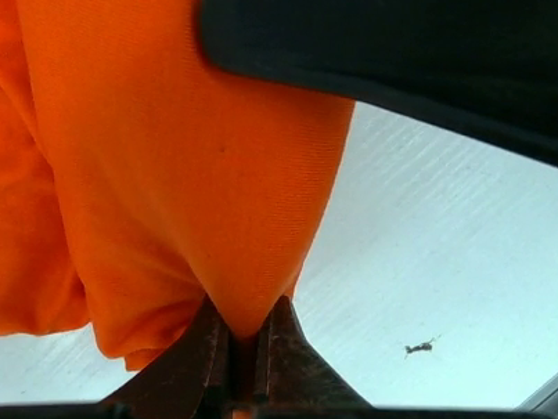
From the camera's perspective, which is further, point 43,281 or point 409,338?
point 409,338

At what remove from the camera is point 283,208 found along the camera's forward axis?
10.4 centimetres

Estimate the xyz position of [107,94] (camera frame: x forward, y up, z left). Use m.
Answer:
(0.108, 0.023, 0.034)

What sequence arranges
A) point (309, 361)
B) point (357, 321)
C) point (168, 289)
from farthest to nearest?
1. point (357, 321)
2. point (168, 289)
3. point (309, 361)

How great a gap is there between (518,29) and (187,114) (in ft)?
0.190

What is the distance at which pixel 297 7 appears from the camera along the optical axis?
78 mm

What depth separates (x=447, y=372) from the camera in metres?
0.227

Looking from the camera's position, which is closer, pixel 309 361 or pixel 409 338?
pixel 309 361

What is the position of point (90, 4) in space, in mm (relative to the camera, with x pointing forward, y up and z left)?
(103, 38, 35)

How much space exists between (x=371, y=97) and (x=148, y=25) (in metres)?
0.045

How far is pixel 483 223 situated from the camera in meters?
0.203

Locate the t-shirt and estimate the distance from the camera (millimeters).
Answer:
[103, 180], 123 millimeters

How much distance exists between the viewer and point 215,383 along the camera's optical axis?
8.3 cm

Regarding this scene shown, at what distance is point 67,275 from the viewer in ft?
0.525

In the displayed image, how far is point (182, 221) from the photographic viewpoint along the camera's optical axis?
110 mm

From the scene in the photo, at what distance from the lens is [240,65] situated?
8.7cm

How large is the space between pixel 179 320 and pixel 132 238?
0.027m

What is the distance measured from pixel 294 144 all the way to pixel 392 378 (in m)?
0.151
